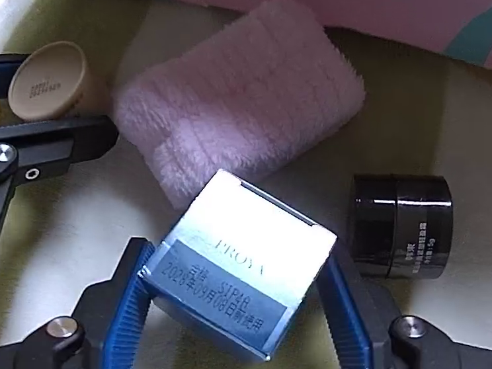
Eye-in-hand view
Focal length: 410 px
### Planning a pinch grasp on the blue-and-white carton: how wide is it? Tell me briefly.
My estimate is 1.5 inches.

